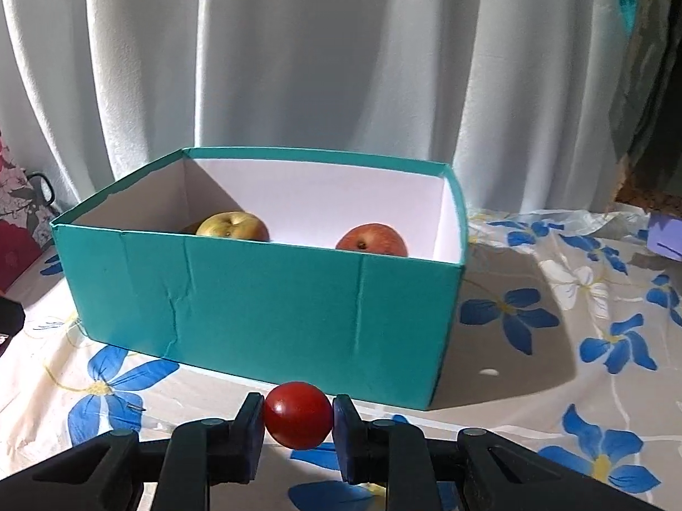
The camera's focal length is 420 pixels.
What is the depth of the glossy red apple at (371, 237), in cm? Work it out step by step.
Physical size ≈ 5.2 cm
Edges: (345, 235), (404, 241)
Size in pixels = sqrt((404 - 345)^2 + (241 - 235)^2) = 59 px
Distance = focal length * physical size / size in pixels = 420 * 5.2 / 59 = 37.0 cm
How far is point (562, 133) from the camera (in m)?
0.444
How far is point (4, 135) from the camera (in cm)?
51.8
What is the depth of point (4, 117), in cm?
50.0
